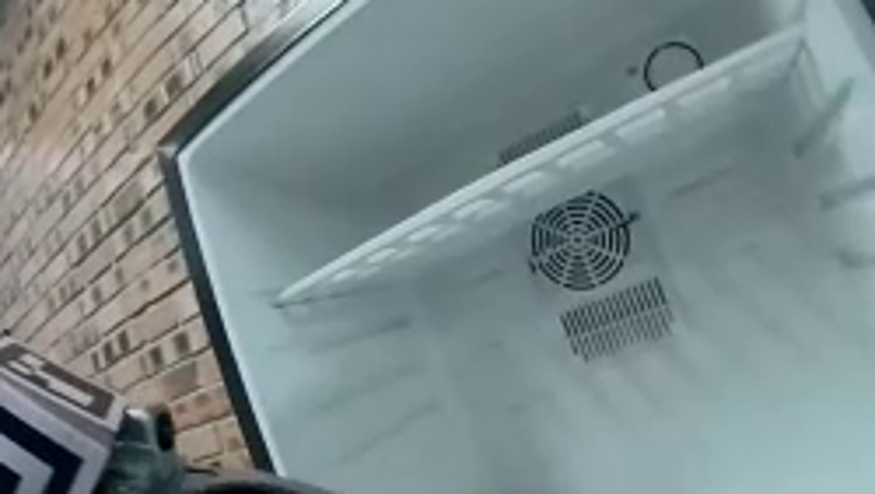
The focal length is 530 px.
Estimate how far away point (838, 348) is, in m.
0.322
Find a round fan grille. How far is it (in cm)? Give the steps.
Pixel: (579, 247)
Opposite edges: (533, 241), (628, 241)
Size in pixels = 628 − 533 = 95 px
Physical size ≈ 7.5 cm
Distance = focal length × physical size / size in pixels = 530 × 7.5 / 95 = 41.8 cm
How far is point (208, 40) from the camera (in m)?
0.790
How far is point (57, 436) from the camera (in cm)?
14.2
